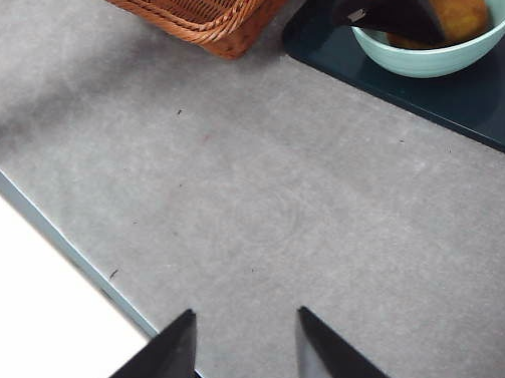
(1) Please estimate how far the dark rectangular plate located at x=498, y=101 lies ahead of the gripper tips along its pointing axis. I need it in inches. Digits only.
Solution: 9.0
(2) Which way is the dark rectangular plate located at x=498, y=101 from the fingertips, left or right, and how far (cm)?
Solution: 18.2 to the right
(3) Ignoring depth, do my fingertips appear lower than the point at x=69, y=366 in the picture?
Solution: no
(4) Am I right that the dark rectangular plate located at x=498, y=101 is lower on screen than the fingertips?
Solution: no
